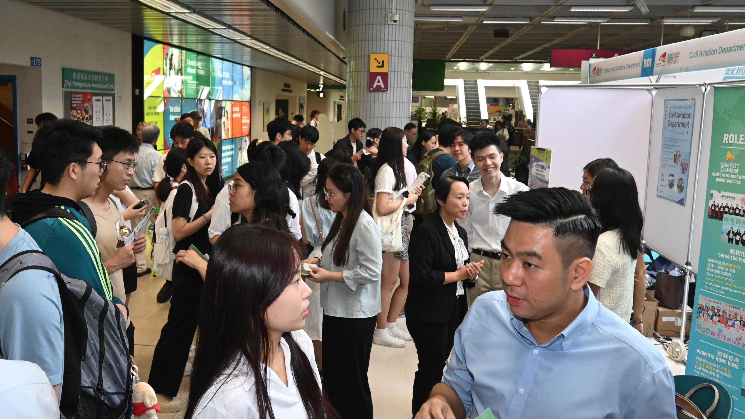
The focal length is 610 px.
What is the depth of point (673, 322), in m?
5.29
